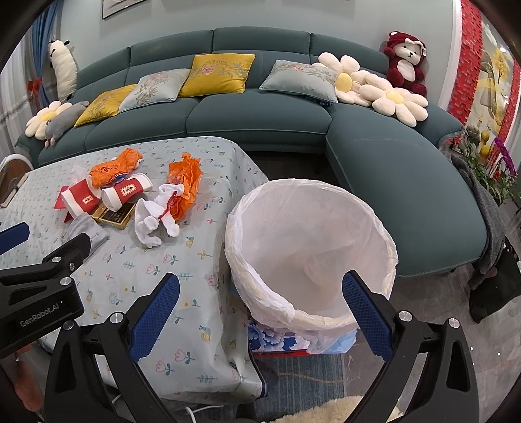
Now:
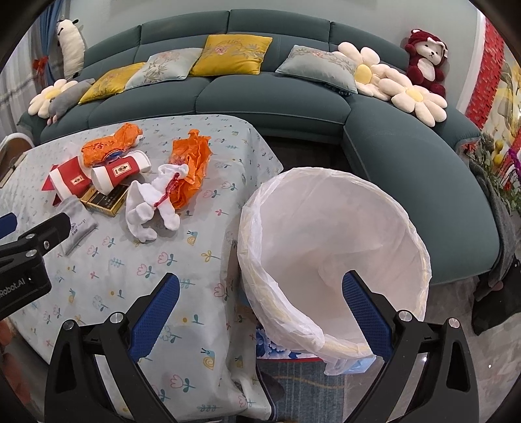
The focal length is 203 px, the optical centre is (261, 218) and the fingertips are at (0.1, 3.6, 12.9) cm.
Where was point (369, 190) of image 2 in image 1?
[337, 194]
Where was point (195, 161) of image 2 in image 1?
[189, 180]
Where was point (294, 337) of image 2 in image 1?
[271, 311]
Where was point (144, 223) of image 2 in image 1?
[150, 232]
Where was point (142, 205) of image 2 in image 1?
[148, 218]
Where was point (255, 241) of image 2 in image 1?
[237, 239]
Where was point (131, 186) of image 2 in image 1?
[137, 203]
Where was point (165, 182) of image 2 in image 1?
[166, 198]
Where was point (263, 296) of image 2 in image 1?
[245, 279]
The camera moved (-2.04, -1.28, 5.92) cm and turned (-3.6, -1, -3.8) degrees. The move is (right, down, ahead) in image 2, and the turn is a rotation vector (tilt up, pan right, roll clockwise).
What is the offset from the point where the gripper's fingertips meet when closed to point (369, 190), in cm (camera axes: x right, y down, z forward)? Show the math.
Same point in image 1: (337, 194)
Lens distortion: too large to triangulate
Depth ≈ 27.8 cm
Right of the camera ≈ 16.5 cm
Down from the camera ≈ -4.4 cm
Offset = (right, down, depth) - fingertips = (16.5, -4.4, 27.8) - (0.1, 3.6, 12.9) = (16.4, -8.0, 14.9) cm
Between the fingers? no
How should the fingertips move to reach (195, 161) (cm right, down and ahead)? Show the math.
Same point in image 1: (189, 180)
Lens distortion: small
Corrected for the turn = (189, 180) rotated by (3.6, 1, 3.8) degrees = (195, 162)
Shift in y = 162 - 161 = 1 px, too small to triangulate
Depth ≈ 28.2 cm
Right of the camera ≈ -10.0 cm
Down from the camera ≈ -8.5 cm
Offset = (right, down, depth) - fingertips = (-10.0, -8.5, 28.2) - (0.1, 3.6, 12.9) = (-10.1, -12.1, 15.3) cm
Between the fingers? no
